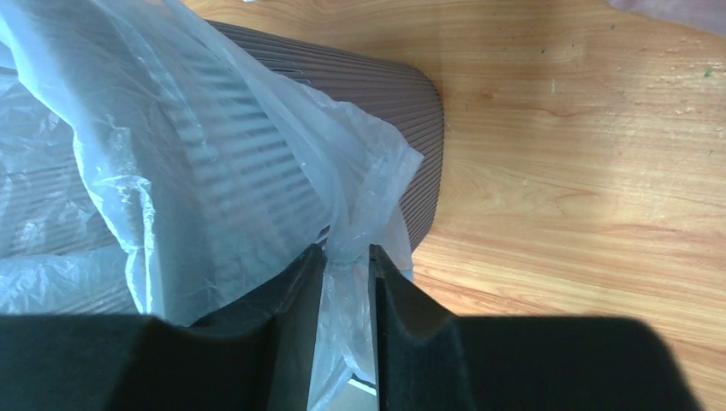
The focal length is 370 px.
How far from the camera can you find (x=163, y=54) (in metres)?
0.10

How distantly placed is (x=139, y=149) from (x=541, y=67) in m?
0.30

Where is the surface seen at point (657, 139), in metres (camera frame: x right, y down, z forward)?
(0.219, -0.047, 0.268)

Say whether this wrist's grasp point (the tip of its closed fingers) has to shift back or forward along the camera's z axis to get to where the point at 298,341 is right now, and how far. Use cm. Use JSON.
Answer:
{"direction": "back", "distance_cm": 5.4}

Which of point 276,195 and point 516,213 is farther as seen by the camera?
point 516,213

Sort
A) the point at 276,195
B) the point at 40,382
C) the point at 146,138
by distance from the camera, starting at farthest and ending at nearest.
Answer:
the point at 276,195
the point at 146,138
the point at 40,382

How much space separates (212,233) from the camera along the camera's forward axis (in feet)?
0.35

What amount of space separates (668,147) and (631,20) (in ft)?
0.31

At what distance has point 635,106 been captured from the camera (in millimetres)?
268

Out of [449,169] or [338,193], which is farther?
[449,169]

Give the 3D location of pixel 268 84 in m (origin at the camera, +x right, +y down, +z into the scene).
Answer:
(-0.030, -0.039, 0.120)

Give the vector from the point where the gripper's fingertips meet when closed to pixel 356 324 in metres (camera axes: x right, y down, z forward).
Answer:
(0.005, 0.032, 0.007)

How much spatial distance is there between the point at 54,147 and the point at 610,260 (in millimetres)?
434

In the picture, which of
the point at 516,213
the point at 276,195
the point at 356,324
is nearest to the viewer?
the point at 276,195

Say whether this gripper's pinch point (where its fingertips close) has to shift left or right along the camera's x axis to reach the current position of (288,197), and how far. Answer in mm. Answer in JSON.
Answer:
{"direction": "left", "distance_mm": 20}

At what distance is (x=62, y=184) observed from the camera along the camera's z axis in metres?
0.26

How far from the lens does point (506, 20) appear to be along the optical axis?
29.4 centimetres

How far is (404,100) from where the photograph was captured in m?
0.28

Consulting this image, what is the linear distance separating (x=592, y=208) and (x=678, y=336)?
0.12m

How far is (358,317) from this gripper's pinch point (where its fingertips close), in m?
0.03

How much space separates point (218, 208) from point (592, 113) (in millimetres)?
291

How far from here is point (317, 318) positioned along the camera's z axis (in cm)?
13.2

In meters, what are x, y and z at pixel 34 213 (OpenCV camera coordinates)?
(-0.225, 0.007, 0.253)

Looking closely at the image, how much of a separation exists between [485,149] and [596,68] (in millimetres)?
101

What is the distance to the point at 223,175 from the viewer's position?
0.11 metres

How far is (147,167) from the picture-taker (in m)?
0.09

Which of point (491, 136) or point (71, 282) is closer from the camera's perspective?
point (71, 282)
